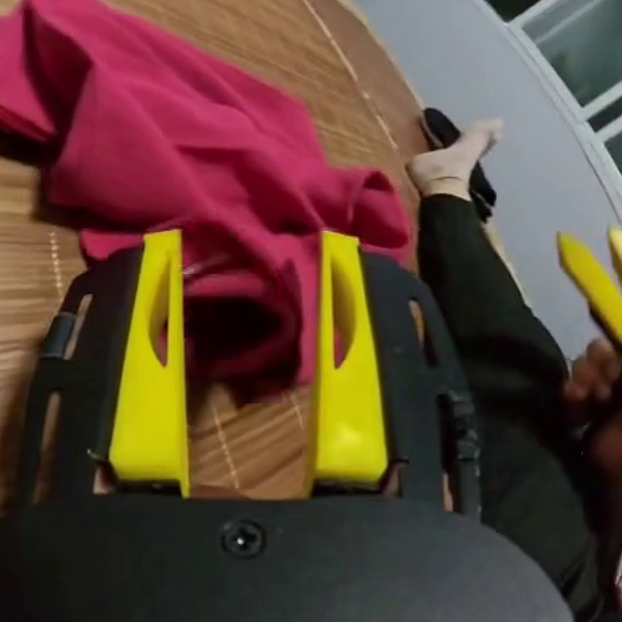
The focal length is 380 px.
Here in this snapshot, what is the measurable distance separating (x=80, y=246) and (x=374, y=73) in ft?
5.14

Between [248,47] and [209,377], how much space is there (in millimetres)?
646

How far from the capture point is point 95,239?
0.848ft

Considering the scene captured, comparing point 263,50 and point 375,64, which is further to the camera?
point 375,64

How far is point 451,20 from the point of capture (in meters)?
2.92

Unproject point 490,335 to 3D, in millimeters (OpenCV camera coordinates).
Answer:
(323, 51, 659)

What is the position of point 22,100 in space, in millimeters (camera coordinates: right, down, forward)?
(-219, -156, 203)

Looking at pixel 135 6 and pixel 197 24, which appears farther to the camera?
pixel 197 24

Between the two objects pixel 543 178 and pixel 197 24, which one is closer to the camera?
pixel 197 24

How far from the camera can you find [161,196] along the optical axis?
251mm

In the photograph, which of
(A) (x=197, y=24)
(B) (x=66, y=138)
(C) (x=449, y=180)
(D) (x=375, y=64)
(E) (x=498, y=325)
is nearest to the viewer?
(B) (x=66, y=138)

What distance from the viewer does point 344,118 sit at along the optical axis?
0.86 meters

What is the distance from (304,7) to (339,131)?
75.0 cm

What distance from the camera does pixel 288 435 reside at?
1.231 ft

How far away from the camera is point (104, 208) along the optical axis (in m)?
0.25

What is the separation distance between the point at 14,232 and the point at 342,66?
3.801ft

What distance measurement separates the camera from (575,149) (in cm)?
268.9

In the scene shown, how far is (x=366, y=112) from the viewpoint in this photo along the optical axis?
3.374 feet

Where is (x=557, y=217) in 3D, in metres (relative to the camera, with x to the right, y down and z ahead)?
(2.141, -0.688, 2.865)

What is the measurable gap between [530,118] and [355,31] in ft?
6.93

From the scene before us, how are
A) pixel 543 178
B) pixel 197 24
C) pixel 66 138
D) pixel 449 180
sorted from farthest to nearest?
pixel 543 178 → pixel 449 180 → pixel 197 24 → pixel 66 138

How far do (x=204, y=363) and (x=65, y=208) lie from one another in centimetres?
17.3

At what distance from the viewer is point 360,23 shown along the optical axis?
1.95 m
